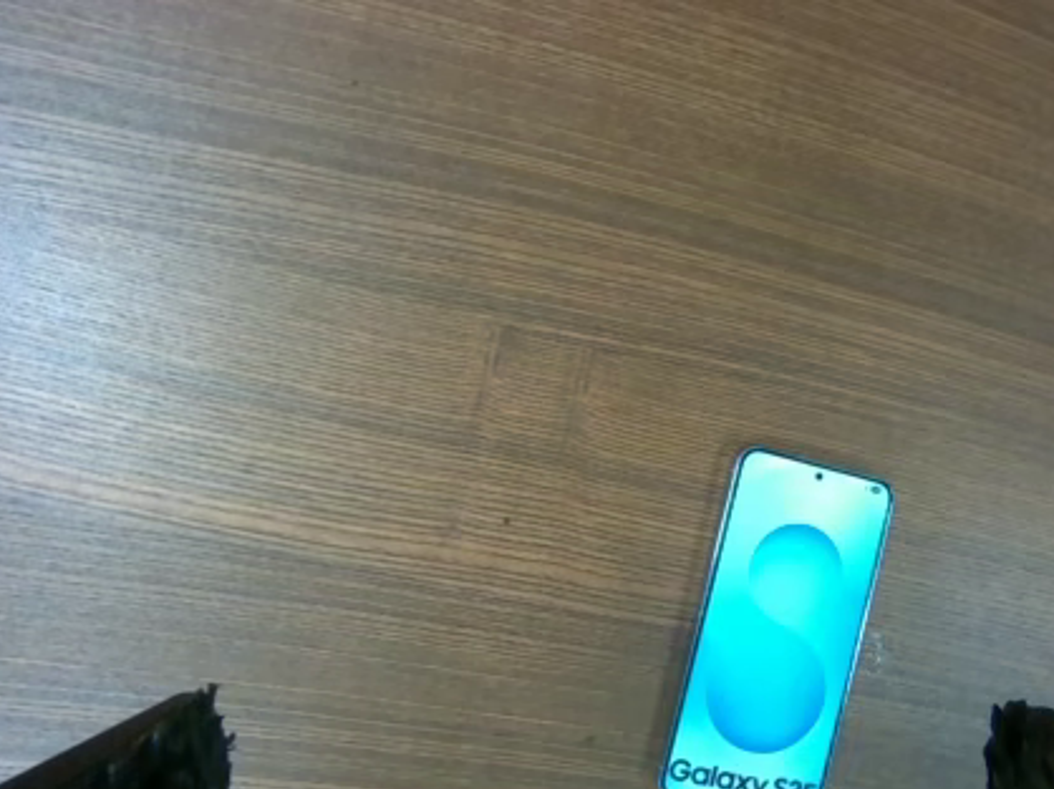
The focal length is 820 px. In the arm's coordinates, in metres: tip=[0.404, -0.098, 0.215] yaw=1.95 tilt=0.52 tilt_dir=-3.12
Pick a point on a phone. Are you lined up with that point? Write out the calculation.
Phone: at (805, 528)
Where the gripper would land: (504, 555)
Offset right in the image ~ 0.121 m
Offset up in the image ~ 0.011 m
Image right, in the arm's axes = (cos(yaw), sin(yaw)) = (cos(1.95), sin(1.95)) = (-0.370, 0.929)
Image up, in the arm's axes = (-sin(yaw), cos(yaw)) = (-0.929, -0.370)
Move = offset right * image right + offset up * image up = 0.121 * (-0.370, 0.929) + 0.011 * (-0.929, -0.370) = (-0.055, 0.108) m
New position = tip + move = (0.404, -0.098) + (-0.055, 0.108) = (0.349, 0.010) m
Distance to move = sqrt((-0.055)**2 + 0.108**2) = 0.121 m
Lined up (within 0.02 m)? 0.121 >= 0.02, so no
